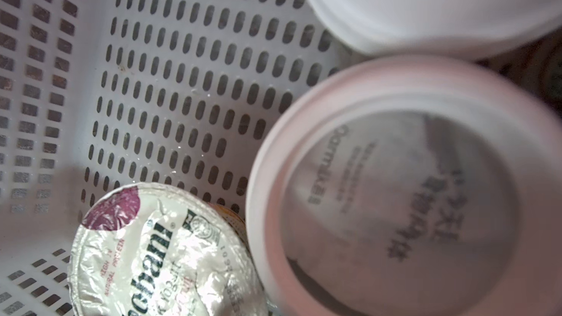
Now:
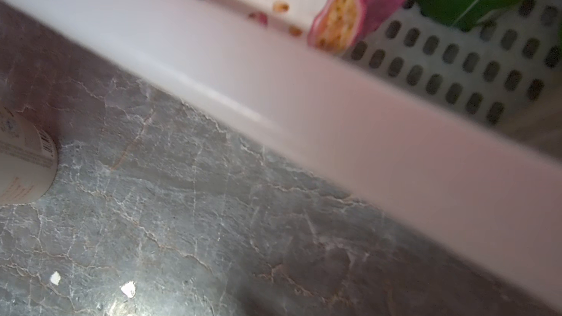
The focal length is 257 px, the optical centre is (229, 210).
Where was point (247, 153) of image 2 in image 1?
out of view
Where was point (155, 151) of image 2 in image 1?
out of view
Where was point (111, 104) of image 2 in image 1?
hidden
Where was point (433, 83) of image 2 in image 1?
hidden
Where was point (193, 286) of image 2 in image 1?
out of view
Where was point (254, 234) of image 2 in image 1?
out of view
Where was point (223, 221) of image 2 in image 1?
out of view
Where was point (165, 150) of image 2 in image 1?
out of view
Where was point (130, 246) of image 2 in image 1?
out of view
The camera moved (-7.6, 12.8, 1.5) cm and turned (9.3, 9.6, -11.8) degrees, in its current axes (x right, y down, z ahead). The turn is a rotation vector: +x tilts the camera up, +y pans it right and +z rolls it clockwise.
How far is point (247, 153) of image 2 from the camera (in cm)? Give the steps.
Match in image 1: out of view, so can't triangulate
Estimated depth ≈ 14.2 cm
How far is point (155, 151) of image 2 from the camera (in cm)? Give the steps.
Match in image 1: out of view, so can't triangulate
Estimated depth ≈ 15.1 cm
